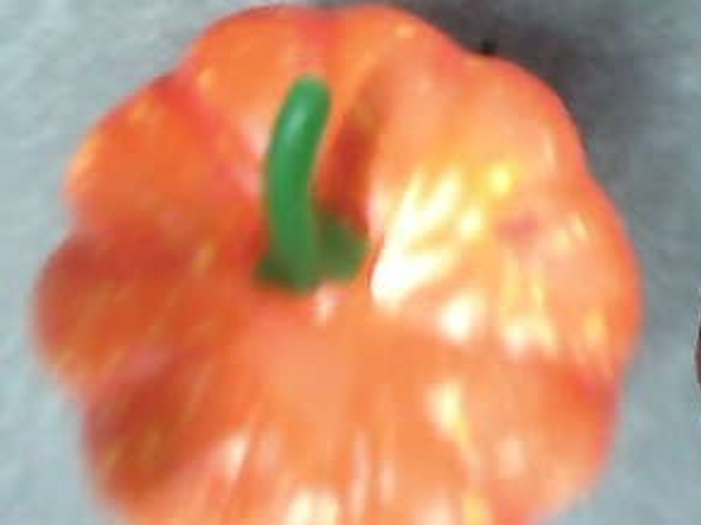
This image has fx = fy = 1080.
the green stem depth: 5 inches.
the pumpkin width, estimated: 3 inches.
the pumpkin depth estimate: 5 inches.
